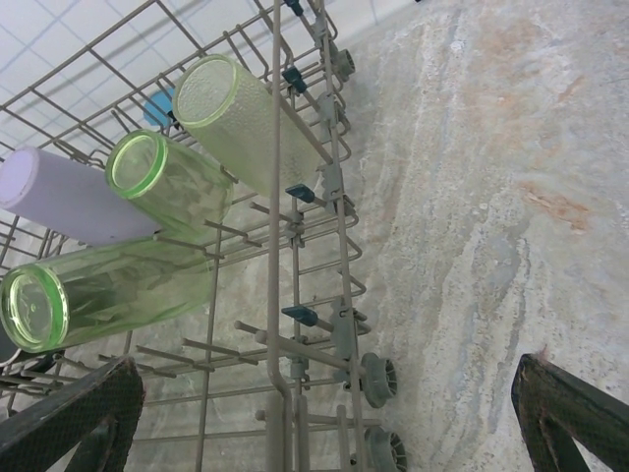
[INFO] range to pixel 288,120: 29.9 cm.
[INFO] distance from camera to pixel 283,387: 14.7 cm.
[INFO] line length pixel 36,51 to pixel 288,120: 40.5 cm.
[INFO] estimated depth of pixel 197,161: 35.1 cm.
